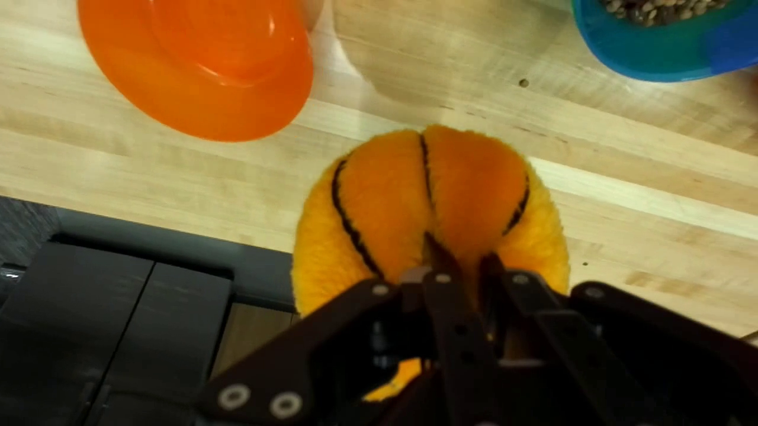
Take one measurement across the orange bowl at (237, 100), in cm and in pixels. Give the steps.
Actual size ≈ 12.1 cm
Edge pixels: (102, 71), (312, 71)
Apparent size = 312 - 102 = 210 px
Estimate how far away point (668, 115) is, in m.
0.299
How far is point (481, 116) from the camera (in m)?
0.309
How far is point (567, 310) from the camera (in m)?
0.104
